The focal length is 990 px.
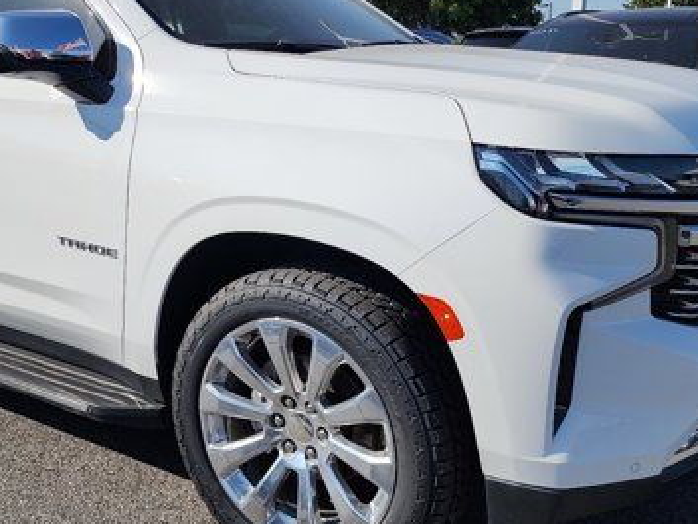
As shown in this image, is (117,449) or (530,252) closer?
(530,252)

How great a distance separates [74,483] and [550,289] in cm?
178

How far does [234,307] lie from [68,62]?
846 millimetres

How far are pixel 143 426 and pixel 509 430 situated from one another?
1.13m

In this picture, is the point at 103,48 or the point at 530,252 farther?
the point at 103,48

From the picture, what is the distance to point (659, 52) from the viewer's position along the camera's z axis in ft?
22.6

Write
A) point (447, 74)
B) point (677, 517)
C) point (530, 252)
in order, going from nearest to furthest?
1. point (530, 252)
2. point (447, 74)
3. point (677, 517)

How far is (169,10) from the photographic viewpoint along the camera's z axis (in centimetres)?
298

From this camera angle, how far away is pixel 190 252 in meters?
2.67

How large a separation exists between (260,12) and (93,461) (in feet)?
5.35

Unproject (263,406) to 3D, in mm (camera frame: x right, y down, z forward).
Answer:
(-228, 383, 2627)

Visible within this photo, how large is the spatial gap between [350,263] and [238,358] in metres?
0.40

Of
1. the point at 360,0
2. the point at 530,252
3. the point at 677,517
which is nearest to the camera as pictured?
the point at 530,252

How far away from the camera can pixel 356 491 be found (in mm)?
2655

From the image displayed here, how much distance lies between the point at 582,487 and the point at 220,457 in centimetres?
95

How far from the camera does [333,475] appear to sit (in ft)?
8.44

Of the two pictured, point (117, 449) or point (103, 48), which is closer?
point (103, 48)

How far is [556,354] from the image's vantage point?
87.3 inches

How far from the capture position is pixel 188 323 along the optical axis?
287 cm

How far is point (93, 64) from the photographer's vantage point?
2778 millimetres

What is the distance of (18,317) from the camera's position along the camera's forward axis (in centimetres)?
311

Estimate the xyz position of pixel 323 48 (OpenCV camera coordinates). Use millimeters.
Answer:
(-83, -684, 3149)

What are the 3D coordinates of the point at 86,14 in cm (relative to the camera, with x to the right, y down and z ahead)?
(-80, -76, 293)
